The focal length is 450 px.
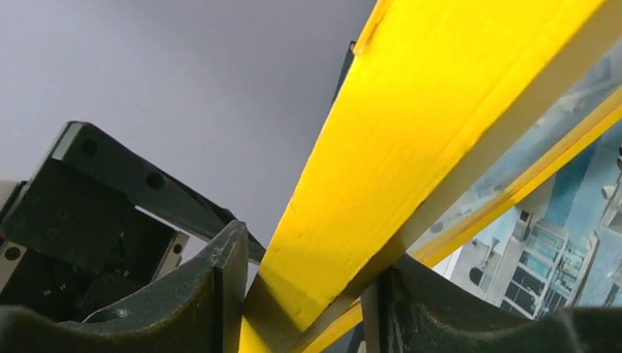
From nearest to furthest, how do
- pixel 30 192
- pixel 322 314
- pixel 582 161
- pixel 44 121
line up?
pixel 322 314 → pixel 30 192 → pixel 582 161 → pixel 44 121

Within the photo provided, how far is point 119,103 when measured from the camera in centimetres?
75.8

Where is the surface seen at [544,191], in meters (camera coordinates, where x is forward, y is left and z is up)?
(0.409, -0.213, -0.014)

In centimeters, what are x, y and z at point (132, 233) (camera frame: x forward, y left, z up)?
(23.0, 9.2, -3.0)

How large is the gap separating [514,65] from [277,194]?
2.754 ft

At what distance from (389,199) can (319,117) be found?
80.1 centimetres

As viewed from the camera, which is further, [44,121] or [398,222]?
[44,121]

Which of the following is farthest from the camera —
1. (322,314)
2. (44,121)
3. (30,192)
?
(44,121)

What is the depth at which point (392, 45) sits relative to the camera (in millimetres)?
73

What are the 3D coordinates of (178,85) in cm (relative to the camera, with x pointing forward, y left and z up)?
(78.0, 23.0, 15.9)

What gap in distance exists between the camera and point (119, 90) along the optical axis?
75.3cm

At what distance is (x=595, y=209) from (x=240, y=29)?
0.62 metres

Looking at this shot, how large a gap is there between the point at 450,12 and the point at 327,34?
2.650 ft

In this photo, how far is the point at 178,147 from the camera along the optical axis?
808 millimetres

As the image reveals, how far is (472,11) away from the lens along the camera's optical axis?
61mm

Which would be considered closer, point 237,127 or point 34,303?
point 34,303

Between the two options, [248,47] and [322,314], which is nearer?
[322,314]

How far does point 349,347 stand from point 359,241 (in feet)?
1.96

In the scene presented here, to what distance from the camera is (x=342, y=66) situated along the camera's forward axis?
0.78 m

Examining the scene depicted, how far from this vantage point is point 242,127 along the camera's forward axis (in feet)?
2.74

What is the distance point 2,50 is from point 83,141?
0.64 metres

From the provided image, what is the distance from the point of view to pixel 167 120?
0.79 meters

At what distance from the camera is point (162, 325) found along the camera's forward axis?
6.4cm
